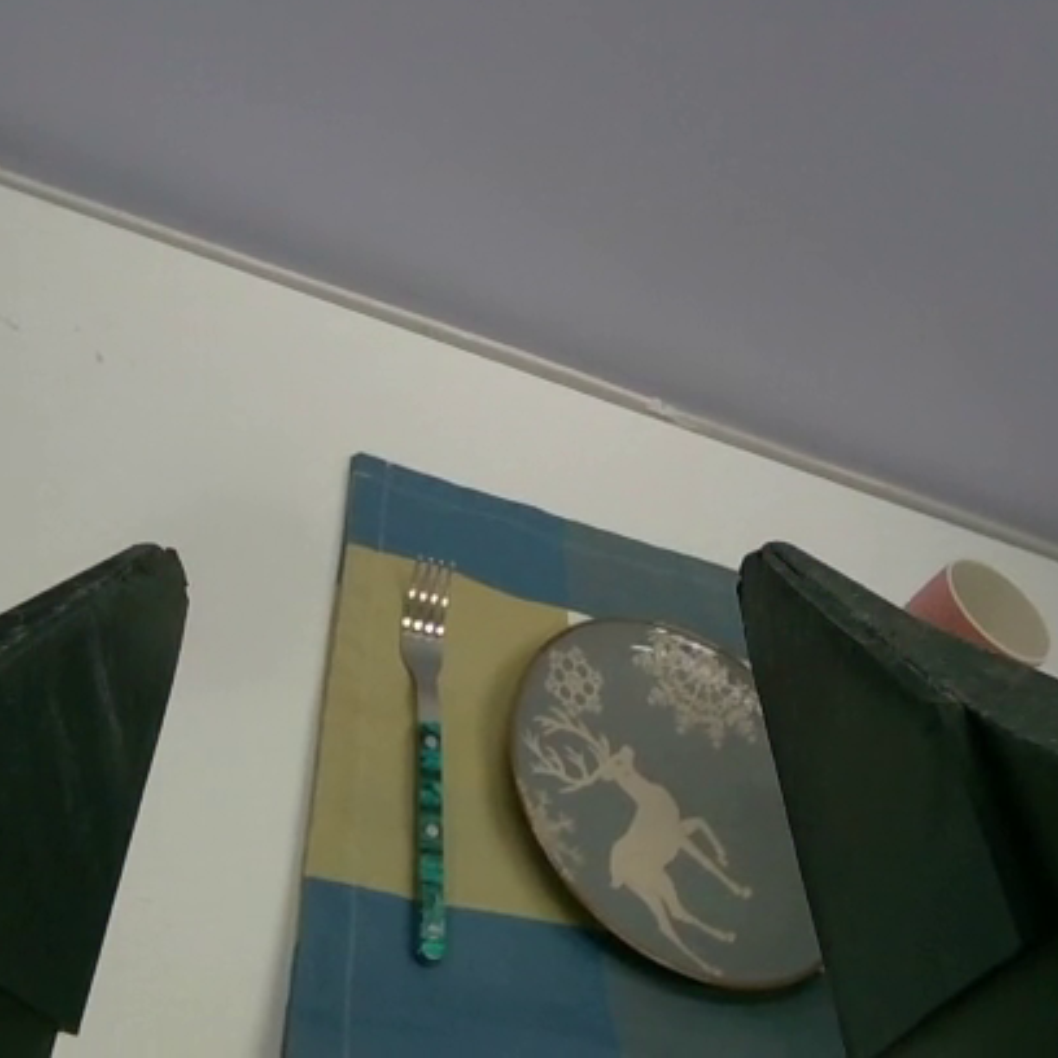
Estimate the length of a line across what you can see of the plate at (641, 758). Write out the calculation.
True size ≈ 20.0 cm
Edge pixels: (607, 621), (695, 978)
Size in pixels = sqrt((695 - 607)^2 + (978 - 621)^2) = 368 px
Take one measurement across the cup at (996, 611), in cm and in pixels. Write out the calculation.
True size ≈ 8.5 cm
Edge pixels: (928, 581), (1049, 635)
Size in pixels = sqrt((1049 - 928)^2 + (635 - 581)^2) = 133 px
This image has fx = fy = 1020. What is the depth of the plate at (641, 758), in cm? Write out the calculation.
Depth = focal length * true size / size in pixels = 1020 * 20.0 / 368 = 55.4 cm
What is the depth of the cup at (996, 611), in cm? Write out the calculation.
Depth = focal length * true size / size in pixels = 1020 * 8.5 / 133 = 65.2 cm
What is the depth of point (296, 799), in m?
0.457
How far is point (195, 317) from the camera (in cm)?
66.5
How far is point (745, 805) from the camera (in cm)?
56.2
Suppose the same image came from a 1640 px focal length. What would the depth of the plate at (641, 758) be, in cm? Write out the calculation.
Depth = focal length * true size / size in pixels = 1640 * 20.0 / 368 = 89.1 cm
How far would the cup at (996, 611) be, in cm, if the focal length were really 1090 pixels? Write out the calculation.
Depth = focal length * true size / size in pixels = 1090 * 8.5 / 133 = 69.7 cm
